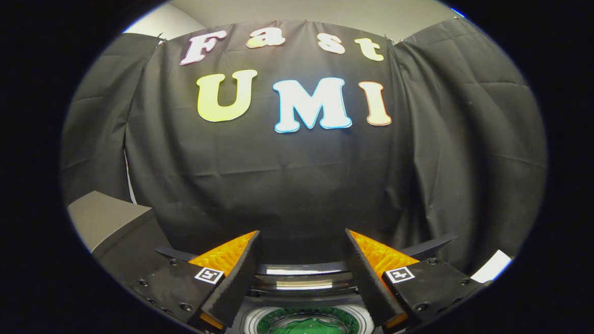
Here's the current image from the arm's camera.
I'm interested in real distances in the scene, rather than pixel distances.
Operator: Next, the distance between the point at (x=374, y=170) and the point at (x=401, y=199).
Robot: about 27.5 centimeters
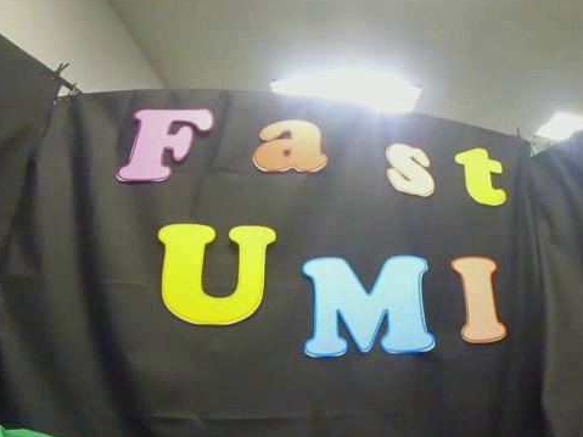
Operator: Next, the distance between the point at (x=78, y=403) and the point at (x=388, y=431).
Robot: about 83.9 centimeters
